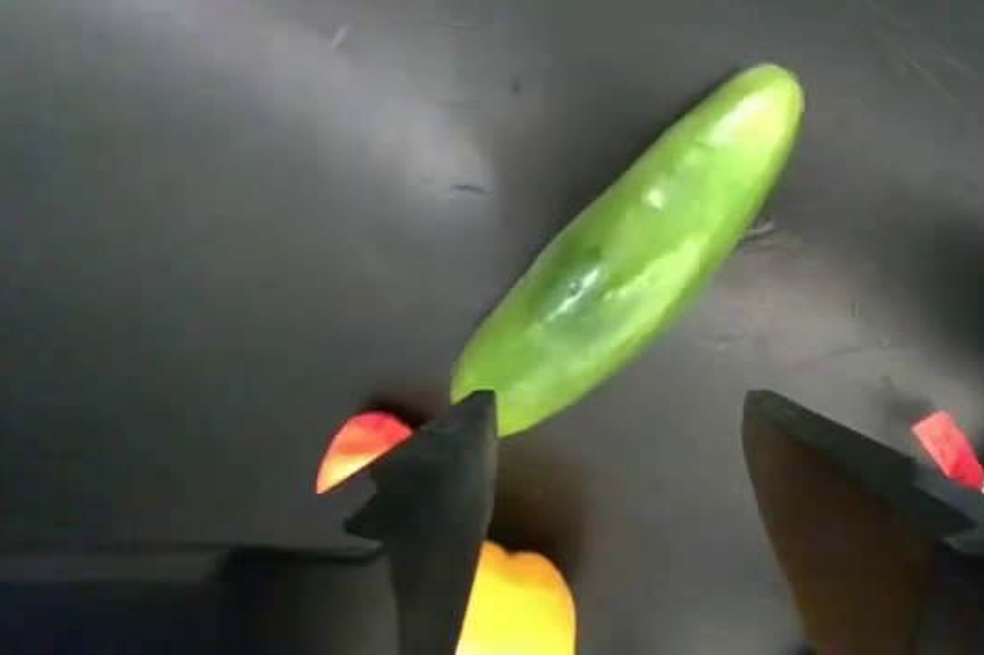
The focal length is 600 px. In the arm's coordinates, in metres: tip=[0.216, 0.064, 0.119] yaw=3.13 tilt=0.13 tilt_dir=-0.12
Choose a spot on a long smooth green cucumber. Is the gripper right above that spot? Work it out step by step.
Long smooth green cucumber: pixel (628, 248)
Spot straight below the gripper: (647, 287)
Error right in the image ≈ -0.006 m
Error up in the image ≈ 0.012 m
Image right, in the arm's axes = (cos(yaw), sin(yaw)) = (cos(3.13), sin(3.13)) = (-1.000, 0.012)
Image up, in the arm's axes = (-sin(yaw), cos(yaw)) = (-0.012, -1.000)
Move = error right × image right + error up × image up = -0.006 × (-1.000, 0.012) + 0.012 × (-0.012, -1.000) = (0.006, -0.012) m
Target = tip + move = (0.216, 0.064) + (0.006, -0.012) = (0.222, 0.052) m
Distance to move = √(0.006² + (-0.012)²) = 0.013 m
Lined up (within 0.02 m)? 0.013 < 0.02, so yes
